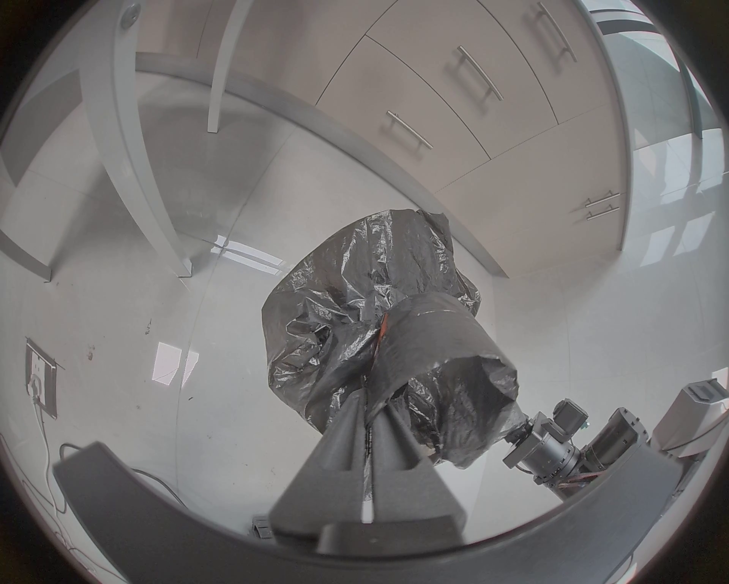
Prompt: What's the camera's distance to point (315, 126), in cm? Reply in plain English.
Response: Along the camera's viewing axis, point (315, 126) is 48 cm out.

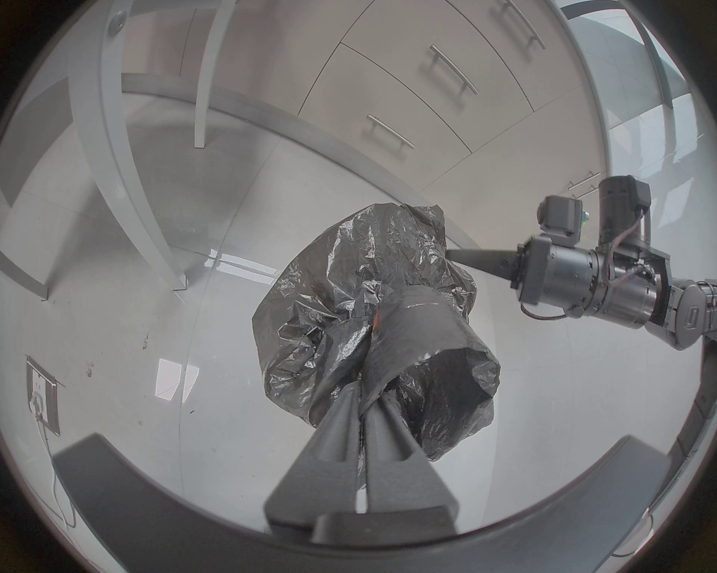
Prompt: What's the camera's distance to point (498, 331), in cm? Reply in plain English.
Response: Along the camera's viewing axis, point (498, 331) is 92 cm out.

